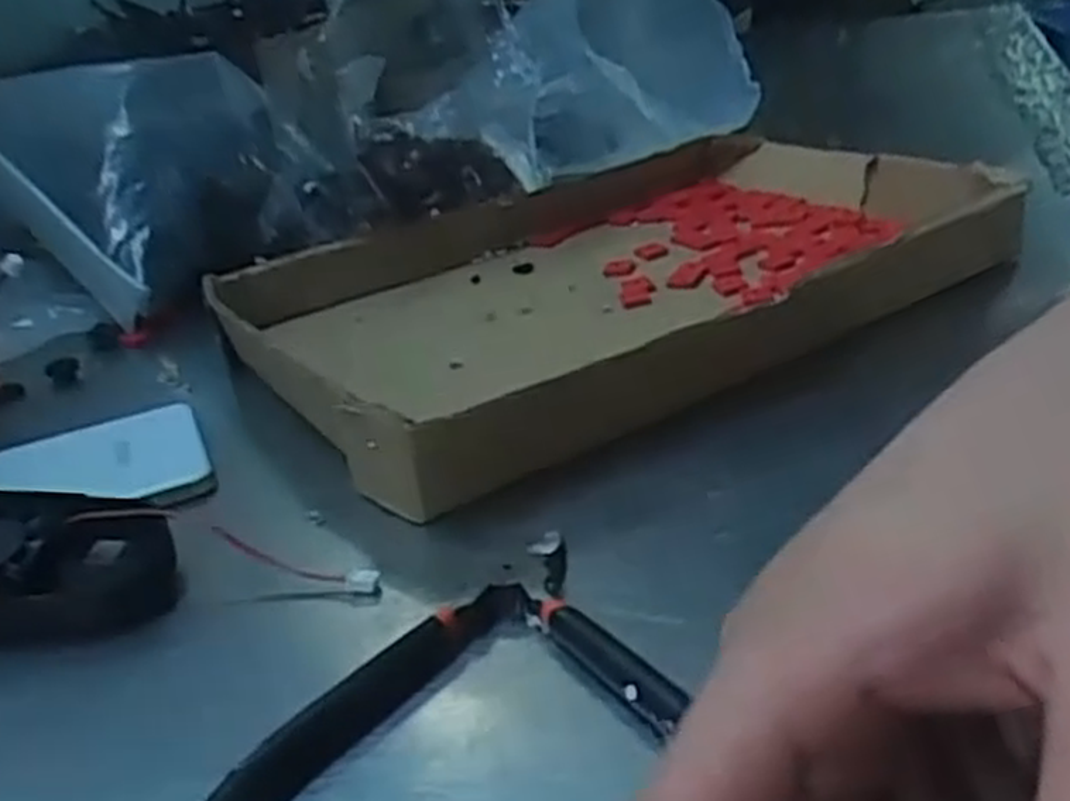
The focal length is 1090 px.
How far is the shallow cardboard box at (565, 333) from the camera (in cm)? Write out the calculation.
Edge pixels: (279, 395), (1026, 193)
True size ≈ 35.4 cm
Size in pixels = √((1026 - 279)² + (395 - 193)²) = 774 px
Depth = focal length · true size / size in pixels = 1090 · 35.4 / 774 = 49.9 cm
